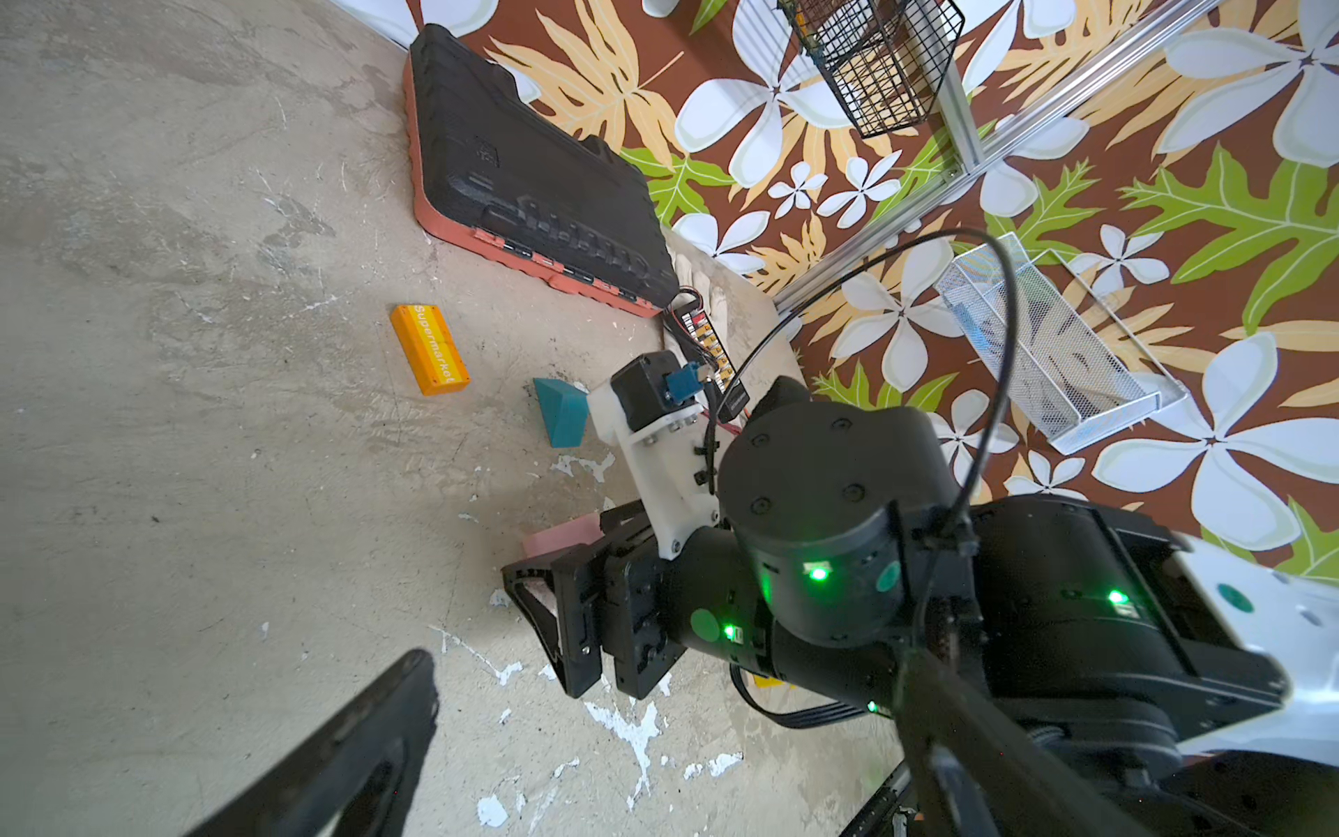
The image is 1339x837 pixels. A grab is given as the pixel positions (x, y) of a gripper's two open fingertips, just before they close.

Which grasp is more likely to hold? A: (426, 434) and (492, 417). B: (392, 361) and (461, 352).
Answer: B

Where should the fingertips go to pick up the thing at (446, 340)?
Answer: [[392, 303], [446, 405]]

